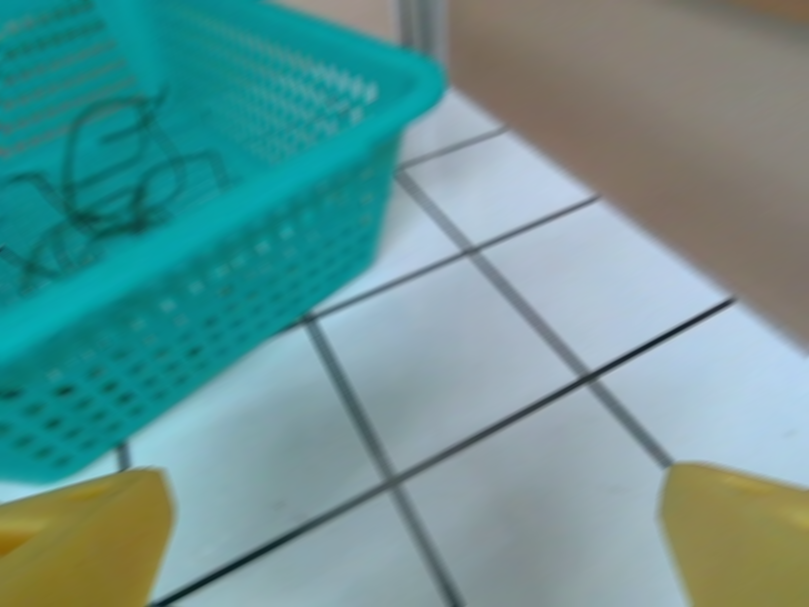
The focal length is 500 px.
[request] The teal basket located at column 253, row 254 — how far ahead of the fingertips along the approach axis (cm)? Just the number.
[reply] 11
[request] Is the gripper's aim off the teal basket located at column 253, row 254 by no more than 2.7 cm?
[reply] no
